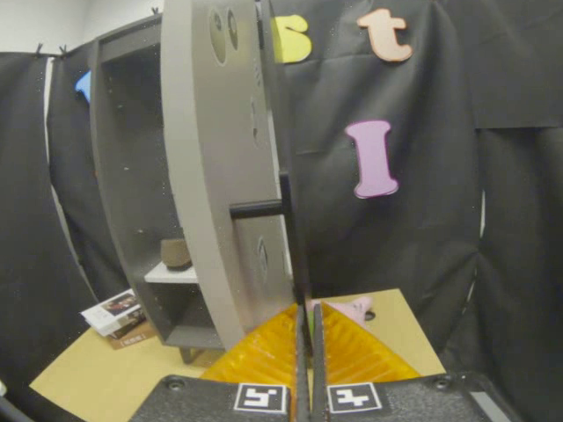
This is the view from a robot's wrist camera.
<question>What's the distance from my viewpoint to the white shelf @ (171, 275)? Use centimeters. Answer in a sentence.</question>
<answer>From the lens, the white shelf @ (171, 275) is about 57.7 cm away.</answer>
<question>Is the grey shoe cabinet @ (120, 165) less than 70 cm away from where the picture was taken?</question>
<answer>Yes.</answer>
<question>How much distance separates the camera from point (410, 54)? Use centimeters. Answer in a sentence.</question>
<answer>The camera sees point (410, 54) at a depth of 79.5 cm.</answer>
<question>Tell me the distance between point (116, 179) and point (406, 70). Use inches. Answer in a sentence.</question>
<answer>The segment joining point (116, 179) and point (406, 70) has a length of 38.7 in.</answer>
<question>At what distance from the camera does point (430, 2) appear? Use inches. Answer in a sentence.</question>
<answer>The estimated depth of point (430, 2) from the camera is 27.3 in.</answer>
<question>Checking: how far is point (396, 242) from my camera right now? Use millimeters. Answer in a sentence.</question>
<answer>From the lens, point (396, 242) is about 980 mm away.</answer>
